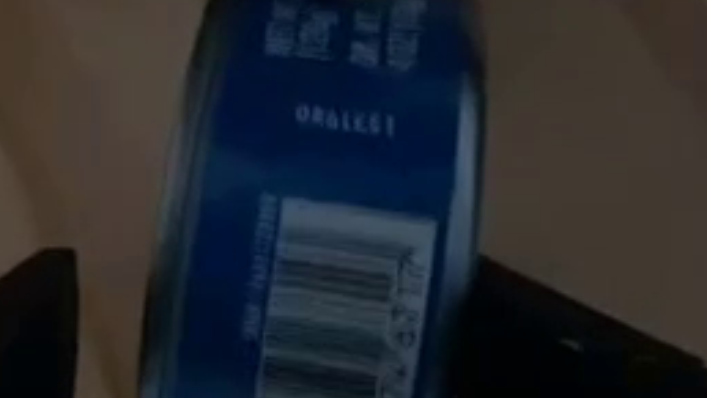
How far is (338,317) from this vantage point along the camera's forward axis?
100mm

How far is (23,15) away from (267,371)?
4.61 inches

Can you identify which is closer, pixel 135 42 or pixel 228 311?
pixel 228 311

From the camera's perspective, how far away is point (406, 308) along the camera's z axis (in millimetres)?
100

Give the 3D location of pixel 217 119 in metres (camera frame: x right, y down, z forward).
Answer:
(-0.016, -0.009, 0.102)

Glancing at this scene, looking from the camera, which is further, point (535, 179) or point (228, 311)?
point (535, 179)

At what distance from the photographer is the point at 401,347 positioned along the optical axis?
0.328 ft

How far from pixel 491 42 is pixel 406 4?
0.233 feet

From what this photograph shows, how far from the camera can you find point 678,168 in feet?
0.589

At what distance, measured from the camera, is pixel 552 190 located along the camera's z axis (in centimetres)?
18.0

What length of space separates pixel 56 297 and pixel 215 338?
1.9 centimetres

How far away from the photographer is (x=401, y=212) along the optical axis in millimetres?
100

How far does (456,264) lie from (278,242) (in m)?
0.020

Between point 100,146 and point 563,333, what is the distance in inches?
4.71

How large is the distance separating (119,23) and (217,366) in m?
0.104

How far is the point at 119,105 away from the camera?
18.0cm

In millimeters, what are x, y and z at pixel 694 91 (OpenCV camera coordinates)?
(63, -21, 180)

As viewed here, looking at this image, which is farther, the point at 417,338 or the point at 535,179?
the point at 535,179

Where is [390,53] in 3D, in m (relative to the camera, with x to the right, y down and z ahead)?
(0.004, -0.017, 0.106)

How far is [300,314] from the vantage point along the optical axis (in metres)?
0.099

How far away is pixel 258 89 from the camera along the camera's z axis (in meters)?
0.103
